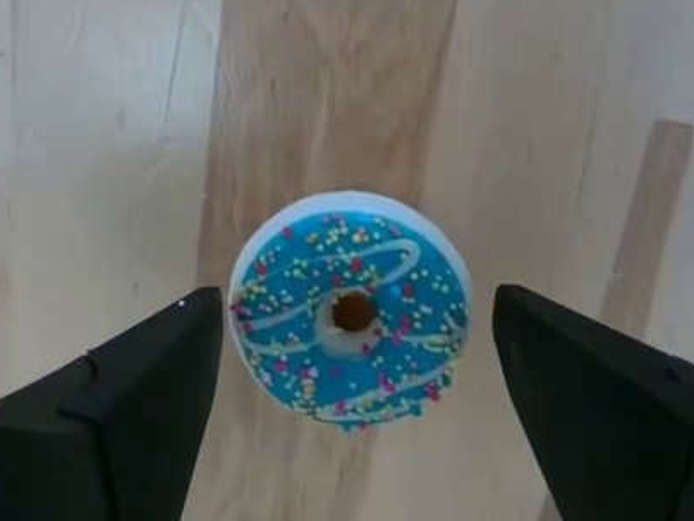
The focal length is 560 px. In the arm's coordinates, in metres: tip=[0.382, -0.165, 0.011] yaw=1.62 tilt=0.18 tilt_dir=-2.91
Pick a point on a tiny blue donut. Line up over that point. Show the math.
Tiny blue donut: pixel (351, 286)
Spot straight below the gripper: (362, 314)
Offset right in the image: about -0.003 m
Offset up in the image: about 0.008 m
Image right, in the arm's axes = (cos(yaw), sin(yaw)) = (cos(1.62), sin(1.62)) = (-0.049, 0.999)
Image up, in the arm's axes = (-sin(yaw), cos(yaw)) = (-0.999, -0.049)
Move = offset right * image right + offset up * image up = -0.003 * (-0.049, 0.999) + 0.008 * (-0.999, -0.049) = (-0.008, -0.003) m
Target = tip + move = (0.382, -0.165) + (-0.008, -0.003) = (0.374, -0.168) m
Distance to move = sqrt((-0.008)^2 + (-0.003)^2) = 0.009 m
Lined up to begin with (within 0.02 m)? 0.009 < 0.02, so yes
